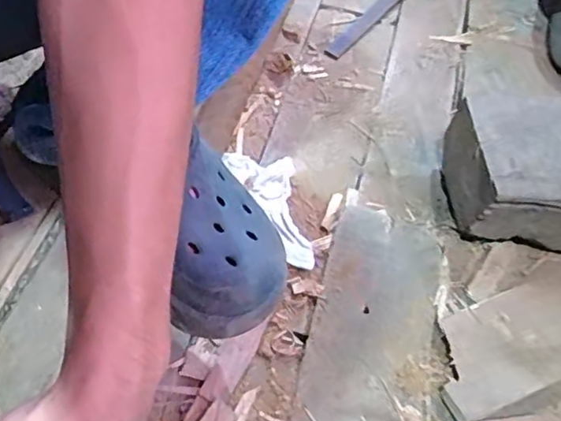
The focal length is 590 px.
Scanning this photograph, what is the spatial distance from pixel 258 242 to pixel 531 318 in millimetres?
288

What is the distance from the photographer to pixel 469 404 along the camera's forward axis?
0.514 m

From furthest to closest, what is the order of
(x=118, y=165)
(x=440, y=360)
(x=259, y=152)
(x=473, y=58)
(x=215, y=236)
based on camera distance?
(x=473, y=58)
(x=259, y=152)
(x=440, y=360)
(x=215, y=236)
(x=118, y=165)

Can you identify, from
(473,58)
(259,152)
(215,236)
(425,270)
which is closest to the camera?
(215,236)

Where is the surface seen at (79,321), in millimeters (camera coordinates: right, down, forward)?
(-88, 49, 249)

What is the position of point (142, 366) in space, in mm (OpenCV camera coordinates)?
(-61, 69, 252)

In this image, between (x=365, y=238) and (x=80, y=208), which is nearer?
(x=80, y=208)

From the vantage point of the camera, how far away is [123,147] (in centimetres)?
24.7

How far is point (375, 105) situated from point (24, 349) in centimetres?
50.1

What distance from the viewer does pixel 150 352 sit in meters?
0.254

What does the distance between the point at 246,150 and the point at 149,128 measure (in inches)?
17.00

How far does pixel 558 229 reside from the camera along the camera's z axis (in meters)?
0.595

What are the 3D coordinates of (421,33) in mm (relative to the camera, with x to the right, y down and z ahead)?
(183, -235, 829)

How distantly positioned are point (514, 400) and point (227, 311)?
275mm

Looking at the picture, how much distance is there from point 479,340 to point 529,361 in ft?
0.134

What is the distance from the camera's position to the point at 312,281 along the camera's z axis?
0.578m

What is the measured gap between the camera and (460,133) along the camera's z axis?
2.073 ft

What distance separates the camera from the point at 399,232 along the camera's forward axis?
2.039 feet

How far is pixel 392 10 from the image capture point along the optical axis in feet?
2.782

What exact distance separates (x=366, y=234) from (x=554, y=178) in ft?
0.551

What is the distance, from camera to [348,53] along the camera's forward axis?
31.01 inches

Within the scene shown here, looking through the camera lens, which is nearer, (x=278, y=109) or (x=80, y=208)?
(x=80, y=208)

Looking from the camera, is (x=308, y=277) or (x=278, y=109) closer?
(x=308, y=277)
